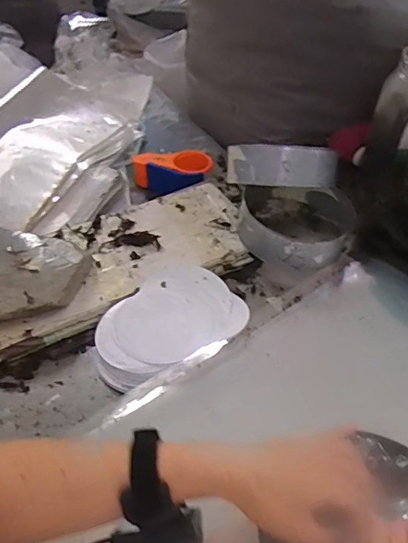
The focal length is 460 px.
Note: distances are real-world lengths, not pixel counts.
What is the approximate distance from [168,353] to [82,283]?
6.74 inches

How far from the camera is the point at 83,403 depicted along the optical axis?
1.783 ft

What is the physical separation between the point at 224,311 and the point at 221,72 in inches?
27.48

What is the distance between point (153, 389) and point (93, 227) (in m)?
0.305

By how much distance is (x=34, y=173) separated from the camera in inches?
37.98

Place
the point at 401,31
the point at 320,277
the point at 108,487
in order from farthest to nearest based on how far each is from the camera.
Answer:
1. the point at 401,31
2. the point at 320,277
3. the point at 108,487

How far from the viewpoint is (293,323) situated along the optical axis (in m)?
0.620

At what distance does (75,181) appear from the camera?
3.180 feet

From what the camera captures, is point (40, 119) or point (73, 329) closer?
point (73, 329)

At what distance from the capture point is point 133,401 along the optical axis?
0.532m

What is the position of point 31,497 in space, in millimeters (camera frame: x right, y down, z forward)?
(-119, 159, 312)

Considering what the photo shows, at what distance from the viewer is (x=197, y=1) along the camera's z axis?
3.597 feet

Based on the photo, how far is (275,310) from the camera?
2.097 ft

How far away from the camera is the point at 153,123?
118.5cm

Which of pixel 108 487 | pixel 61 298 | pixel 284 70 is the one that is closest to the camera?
pixel 108 487

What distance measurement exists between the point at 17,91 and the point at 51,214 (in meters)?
0.396

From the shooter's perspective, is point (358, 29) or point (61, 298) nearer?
point (61, 298)

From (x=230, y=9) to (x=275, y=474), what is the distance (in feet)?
3.021

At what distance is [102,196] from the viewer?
38.49 inches

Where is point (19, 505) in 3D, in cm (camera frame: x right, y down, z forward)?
(-12.6, 16.3, 30.9)

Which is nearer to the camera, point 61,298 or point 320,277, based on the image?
point 61,298

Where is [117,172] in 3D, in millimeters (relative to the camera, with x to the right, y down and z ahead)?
(-176, -195, 1018)

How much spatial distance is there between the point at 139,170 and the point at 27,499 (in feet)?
2.532
